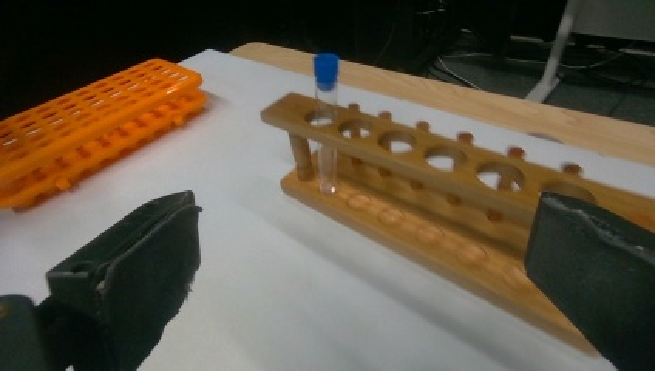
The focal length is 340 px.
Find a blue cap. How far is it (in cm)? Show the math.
Position in the image: (326, 59)
Endpoints: (326, 53), (326, 88)
Size in pixels = 88 − 53 = 35 px
Real size ≈ 2.2 cm
Distance from the camera = focal length × real size ÷ size in pixels = 340 × 2.2 ÷ 35 = 21.4 cm
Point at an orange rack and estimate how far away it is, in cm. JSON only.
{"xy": [78, 132], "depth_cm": 34.1}
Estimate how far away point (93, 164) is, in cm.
35.7
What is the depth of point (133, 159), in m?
0.377
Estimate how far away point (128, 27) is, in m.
0.988
